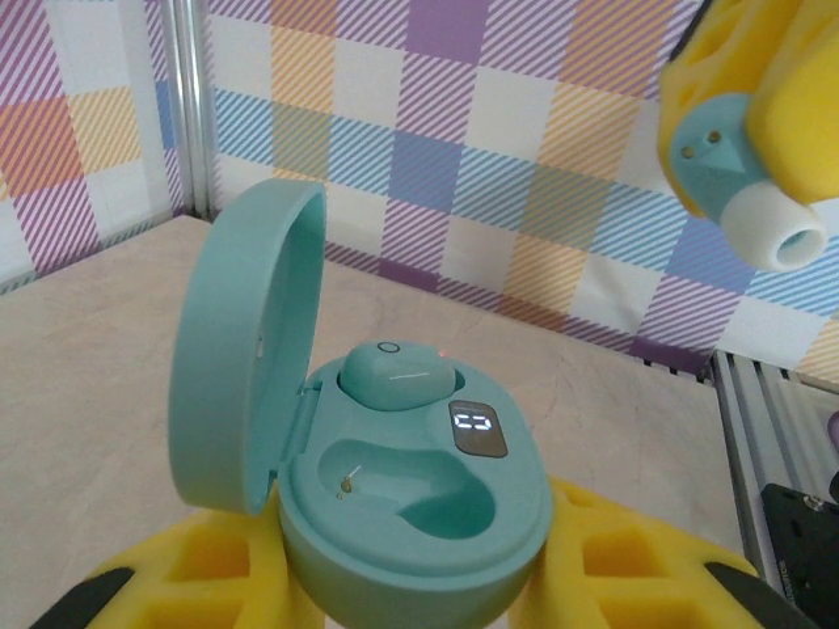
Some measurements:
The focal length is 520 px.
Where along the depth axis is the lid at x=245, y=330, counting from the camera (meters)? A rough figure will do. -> About 0.05 meters from the camera.
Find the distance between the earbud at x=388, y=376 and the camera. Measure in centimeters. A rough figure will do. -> 9 centimeters from the camera.
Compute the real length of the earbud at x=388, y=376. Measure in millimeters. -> 21 millimeters end to end.
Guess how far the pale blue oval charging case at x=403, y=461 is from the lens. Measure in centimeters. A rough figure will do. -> Depth: 8 centimeters.
